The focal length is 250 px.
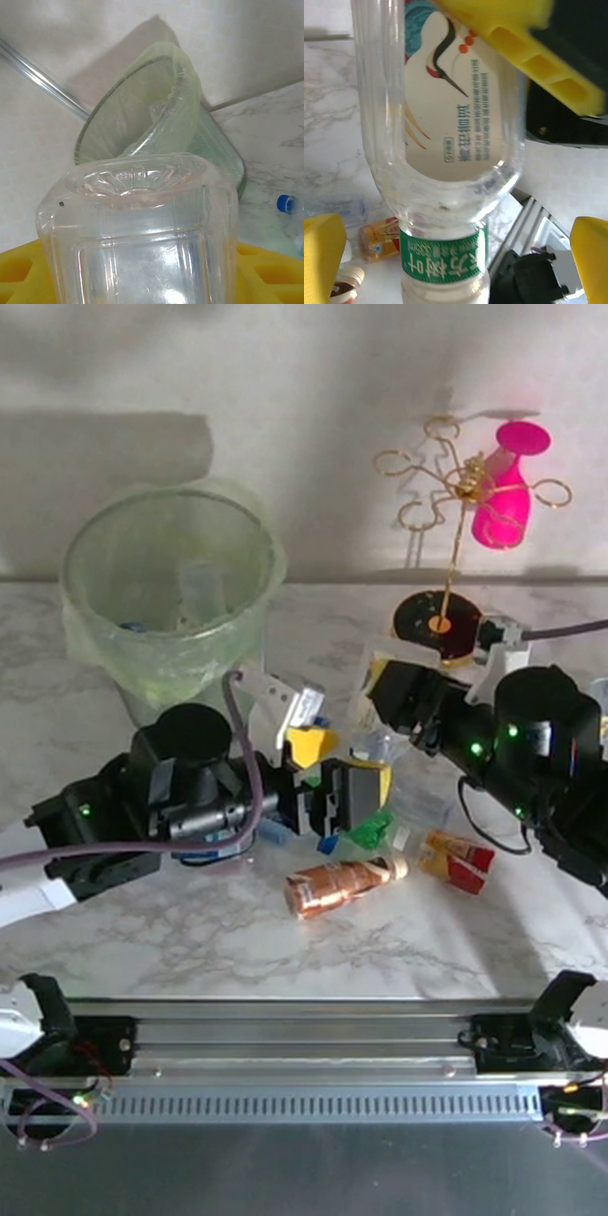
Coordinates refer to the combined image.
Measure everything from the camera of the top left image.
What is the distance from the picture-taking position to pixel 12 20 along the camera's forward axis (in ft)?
2.126

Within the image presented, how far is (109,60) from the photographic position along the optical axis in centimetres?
68.7

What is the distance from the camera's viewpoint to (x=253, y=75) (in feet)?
2.048

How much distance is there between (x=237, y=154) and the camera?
52.4 centimetres

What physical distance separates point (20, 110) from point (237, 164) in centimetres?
64.6

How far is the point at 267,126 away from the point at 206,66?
21.2cm

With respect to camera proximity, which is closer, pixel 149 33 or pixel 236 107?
pixel 149 33

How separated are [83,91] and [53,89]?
0.336 feet

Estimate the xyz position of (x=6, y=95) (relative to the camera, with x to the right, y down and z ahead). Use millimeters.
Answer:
(-434, -167, 729)

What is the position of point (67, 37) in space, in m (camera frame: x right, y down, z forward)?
(-0.224, -0.303, 0.655)

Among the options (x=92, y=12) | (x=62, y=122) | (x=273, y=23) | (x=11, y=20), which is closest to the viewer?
(x=273, y=23)

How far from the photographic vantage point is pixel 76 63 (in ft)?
2.381

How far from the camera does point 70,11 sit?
1.933ft

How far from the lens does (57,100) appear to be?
855mm

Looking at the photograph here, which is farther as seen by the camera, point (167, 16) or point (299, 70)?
point (299, 70)

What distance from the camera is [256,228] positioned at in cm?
46.3

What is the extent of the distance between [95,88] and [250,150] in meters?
0.503
